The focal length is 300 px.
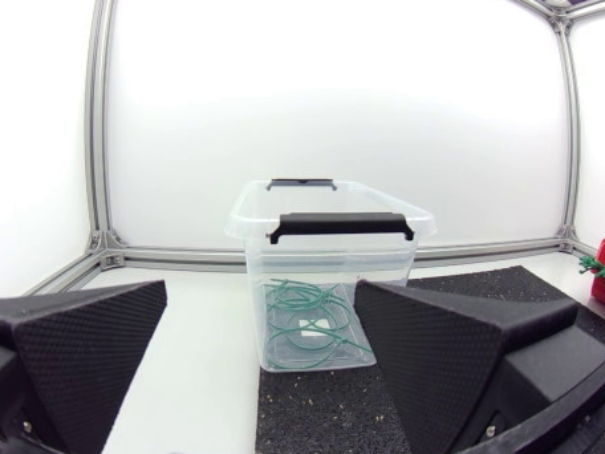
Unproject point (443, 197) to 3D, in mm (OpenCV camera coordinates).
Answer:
(338, -65, 658)

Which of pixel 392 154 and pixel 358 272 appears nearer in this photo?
pixel 358 272

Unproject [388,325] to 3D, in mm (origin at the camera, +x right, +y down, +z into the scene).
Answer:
(24, 27, 76)

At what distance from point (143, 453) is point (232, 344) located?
0.194m

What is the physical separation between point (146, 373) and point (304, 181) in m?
0.376

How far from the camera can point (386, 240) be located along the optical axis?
0.827 ft

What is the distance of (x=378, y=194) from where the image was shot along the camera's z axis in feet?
1.261

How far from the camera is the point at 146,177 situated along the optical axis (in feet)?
1.882

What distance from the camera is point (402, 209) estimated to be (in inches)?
12.35

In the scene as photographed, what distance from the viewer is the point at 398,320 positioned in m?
0.071

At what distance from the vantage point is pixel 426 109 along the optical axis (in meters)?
0.602

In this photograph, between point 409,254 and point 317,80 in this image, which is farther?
point 317,80

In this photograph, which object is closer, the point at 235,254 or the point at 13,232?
the point at 13,232

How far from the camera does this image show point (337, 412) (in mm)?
248

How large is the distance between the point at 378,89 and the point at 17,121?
68.6 centimetres

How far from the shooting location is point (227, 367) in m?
0.316

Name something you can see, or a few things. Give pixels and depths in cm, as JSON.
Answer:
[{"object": "table", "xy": [204, 352], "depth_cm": 33.9}]

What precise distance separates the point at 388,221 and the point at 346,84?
441 millimetres
